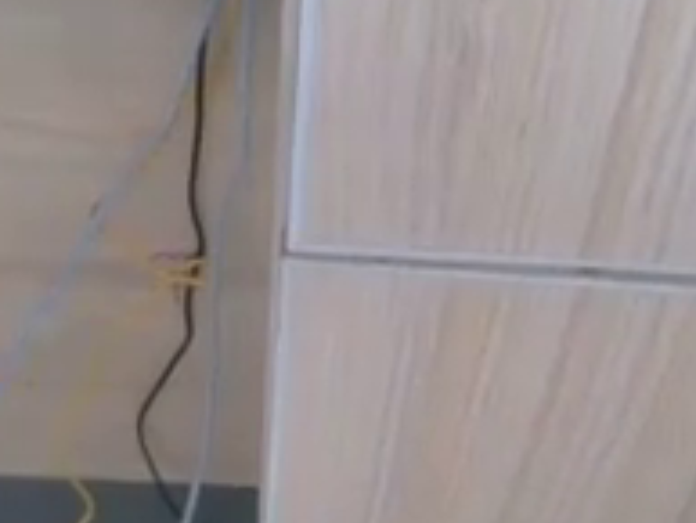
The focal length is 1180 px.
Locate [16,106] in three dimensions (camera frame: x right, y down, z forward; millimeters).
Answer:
(-228, -105, 843)

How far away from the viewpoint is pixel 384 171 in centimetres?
30.6

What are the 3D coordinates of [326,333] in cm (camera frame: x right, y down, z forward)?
(-0.5, 2.2, 34.9)

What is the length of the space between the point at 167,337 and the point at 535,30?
741mm

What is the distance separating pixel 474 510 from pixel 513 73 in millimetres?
177

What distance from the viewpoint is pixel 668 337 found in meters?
0.344

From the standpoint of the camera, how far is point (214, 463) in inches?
42.99

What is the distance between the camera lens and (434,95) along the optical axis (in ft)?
0.951

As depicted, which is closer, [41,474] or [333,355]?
[333,355]

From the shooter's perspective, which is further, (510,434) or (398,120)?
(510,434)

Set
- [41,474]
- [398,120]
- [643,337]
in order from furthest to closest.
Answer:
[41,474] → [643,337] → [398,120]

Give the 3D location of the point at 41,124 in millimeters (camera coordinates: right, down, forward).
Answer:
(-213, -94, 854)

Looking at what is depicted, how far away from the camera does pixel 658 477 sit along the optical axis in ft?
1.279

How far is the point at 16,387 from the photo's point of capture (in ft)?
3.390

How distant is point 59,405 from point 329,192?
78.8 cm

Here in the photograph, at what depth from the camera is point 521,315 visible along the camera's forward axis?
0.340 metres

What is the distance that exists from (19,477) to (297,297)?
847 mm

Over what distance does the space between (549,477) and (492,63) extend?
164mm

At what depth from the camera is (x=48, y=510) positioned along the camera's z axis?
1.087m

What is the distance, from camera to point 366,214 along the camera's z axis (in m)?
0.316

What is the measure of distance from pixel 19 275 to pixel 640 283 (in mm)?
705

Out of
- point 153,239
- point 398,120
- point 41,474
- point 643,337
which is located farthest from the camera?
point 41,474

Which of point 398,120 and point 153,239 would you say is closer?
point 398,120
